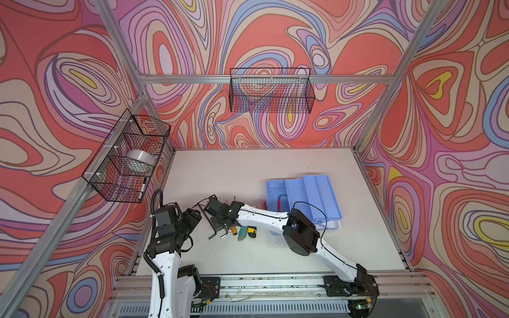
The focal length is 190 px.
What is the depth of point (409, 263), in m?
0.851
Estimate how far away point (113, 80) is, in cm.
77.7
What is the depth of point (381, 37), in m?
0.814
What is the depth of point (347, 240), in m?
0.875
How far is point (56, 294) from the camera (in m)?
0.537
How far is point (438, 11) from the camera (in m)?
0.719
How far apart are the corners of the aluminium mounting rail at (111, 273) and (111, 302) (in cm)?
10.1
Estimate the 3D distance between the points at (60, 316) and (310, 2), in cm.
130.8
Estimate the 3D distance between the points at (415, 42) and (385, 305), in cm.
104.4
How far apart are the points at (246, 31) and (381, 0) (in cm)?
52.3
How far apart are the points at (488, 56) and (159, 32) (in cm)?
111.9
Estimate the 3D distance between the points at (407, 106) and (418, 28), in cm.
30.0
